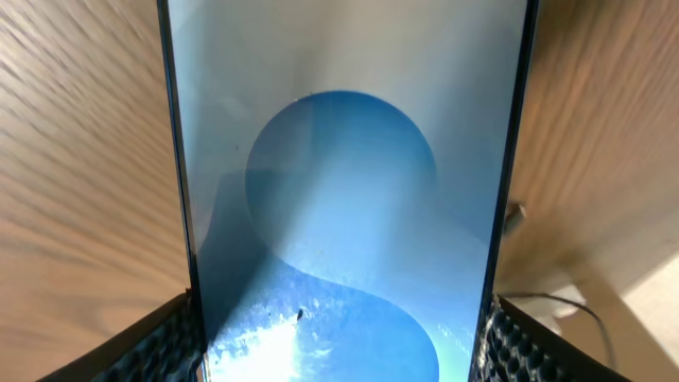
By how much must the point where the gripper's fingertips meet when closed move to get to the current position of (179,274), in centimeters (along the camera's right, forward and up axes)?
(-8.7, 9.1, -1.1)

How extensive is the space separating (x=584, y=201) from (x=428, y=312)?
0.244 meters

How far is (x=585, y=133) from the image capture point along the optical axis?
188mm

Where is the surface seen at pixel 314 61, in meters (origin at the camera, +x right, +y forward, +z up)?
(-0.006, 0.069, 0.026)

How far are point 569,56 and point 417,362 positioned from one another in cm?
13.2

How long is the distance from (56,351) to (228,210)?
0.231 m

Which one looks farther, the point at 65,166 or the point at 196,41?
the point at 65,166

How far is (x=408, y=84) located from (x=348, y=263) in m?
0.043

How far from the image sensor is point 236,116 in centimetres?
7.4

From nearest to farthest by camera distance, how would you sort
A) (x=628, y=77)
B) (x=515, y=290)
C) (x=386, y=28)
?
(x=386, y=28)
(x=628, y=77)
(x=515, y=290)

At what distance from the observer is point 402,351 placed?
90mm

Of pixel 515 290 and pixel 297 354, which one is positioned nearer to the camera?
pixel 297 354

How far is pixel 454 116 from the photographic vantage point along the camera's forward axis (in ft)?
0.237

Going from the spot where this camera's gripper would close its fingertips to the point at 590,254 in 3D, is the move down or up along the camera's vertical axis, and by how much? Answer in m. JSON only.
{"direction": "down", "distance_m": 0.041}

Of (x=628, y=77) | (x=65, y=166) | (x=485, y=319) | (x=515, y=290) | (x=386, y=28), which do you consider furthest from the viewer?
(x=515, y=290)

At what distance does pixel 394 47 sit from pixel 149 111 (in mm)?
81

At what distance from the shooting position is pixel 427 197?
0.079 metres

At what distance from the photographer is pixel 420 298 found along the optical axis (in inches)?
3.39

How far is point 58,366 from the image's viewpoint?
238 millimetres

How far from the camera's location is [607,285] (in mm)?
633

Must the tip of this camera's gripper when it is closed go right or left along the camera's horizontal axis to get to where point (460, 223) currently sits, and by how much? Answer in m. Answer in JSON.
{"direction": "right", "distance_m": 0.029}

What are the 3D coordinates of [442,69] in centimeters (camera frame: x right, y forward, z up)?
(2.0, 6.9, 2.5)

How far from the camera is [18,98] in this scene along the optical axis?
0.305 ft

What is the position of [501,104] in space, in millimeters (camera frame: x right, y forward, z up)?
(33, 72, 18)

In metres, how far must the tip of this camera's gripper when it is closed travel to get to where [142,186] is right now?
0.090

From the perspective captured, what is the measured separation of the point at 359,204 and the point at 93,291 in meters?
0.171

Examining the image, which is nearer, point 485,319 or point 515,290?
point 485,319
